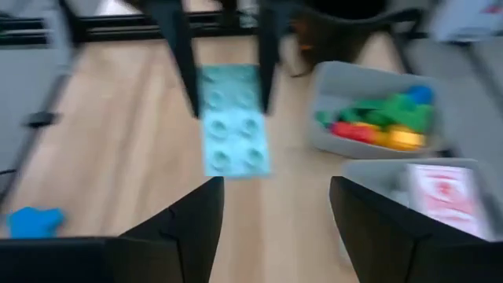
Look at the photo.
If the camera panned right, would the blue block seen at (420, 93)'s distance from the centre of the view grow?
=> no
If the column index for the blue block seen at (420, 93) were accidentally copied from the small light-blue block seen at (233, 129), would it be too large or too small, with columns numbered left to right?
=> too small
